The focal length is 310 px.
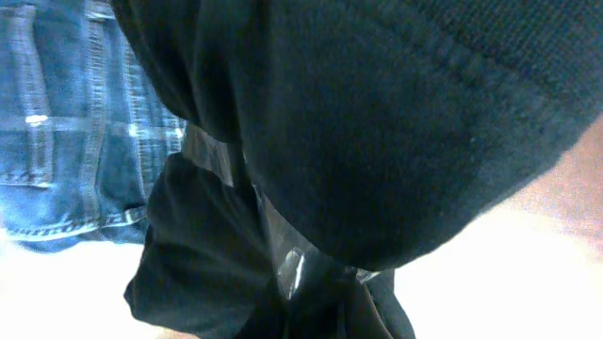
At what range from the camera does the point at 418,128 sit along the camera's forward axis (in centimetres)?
6.2

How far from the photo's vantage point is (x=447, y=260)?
352 mm

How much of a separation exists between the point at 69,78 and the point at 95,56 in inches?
1.24

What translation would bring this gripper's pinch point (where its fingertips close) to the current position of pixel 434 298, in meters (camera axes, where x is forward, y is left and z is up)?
(0.265, -0.161, -0.120)

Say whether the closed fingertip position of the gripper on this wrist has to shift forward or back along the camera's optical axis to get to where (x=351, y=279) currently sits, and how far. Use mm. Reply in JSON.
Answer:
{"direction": "back", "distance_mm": 18}

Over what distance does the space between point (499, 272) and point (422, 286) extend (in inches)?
3.40

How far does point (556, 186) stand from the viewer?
32.5 cm

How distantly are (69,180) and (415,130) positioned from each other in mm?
309

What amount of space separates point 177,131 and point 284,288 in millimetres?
250

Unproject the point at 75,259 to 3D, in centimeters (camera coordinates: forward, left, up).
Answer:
(31.1, 22.9, -9.4)

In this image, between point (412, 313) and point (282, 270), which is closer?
point (282, 270)

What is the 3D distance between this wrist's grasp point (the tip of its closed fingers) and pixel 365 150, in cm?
5.1

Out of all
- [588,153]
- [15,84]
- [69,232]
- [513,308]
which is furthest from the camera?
[513,308]

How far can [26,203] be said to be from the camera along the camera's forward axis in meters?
0.26

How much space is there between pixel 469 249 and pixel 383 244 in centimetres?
33.8

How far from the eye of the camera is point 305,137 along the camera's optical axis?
69mm

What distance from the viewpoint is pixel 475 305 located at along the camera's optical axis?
0.35 meters

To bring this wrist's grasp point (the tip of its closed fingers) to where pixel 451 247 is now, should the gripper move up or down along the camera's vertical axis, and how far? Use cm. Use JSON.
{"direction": "down", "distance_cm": 5.6}

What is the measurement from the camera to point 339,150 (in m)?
0.07

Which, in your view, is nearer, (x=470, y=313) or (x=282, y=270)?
(x=282, y=270)

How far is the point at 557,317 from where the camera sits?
34.1 cm

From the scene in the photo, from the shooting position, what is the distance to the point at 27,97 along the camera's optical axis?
0.825ft

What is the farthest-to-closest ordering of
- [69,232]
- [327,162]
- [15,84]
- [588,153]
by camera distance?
[588,153]
[69,232]
[15,84]
[327,162]

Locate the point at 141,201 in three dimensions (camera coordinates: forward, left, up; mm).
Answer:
(290, 150, -31)

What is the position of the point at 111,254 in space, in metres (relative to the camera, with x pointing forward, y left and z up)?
(0.310, 0.191, -0.088)

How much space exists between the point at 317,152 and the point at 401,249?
1.12 inches

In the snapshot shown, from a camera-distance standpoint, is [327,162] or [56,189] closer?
[327,162]
